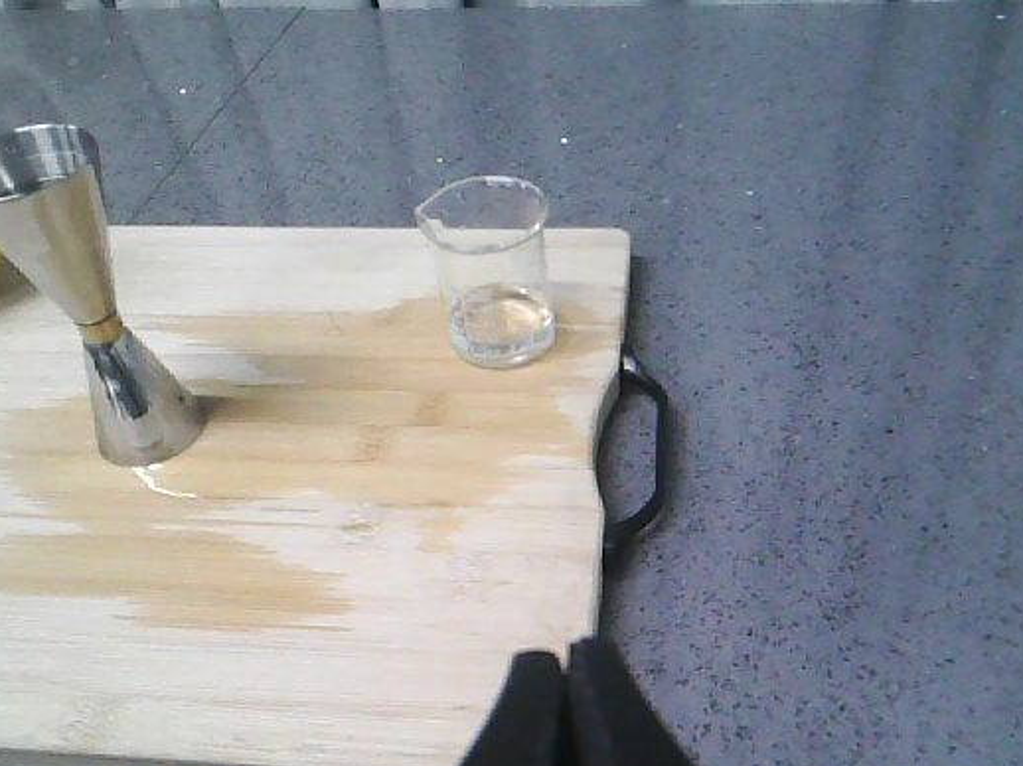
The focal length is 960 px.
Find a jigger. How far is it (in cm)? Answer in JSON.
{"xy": [28, 182], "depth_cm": 30.4}
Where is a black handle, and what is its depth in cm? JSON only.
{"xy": [621, 534], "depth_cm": 33.5}
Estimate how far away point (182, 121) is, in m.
0.601
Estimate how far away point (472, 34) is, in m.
0.666
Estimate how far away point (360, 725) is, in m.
0.282
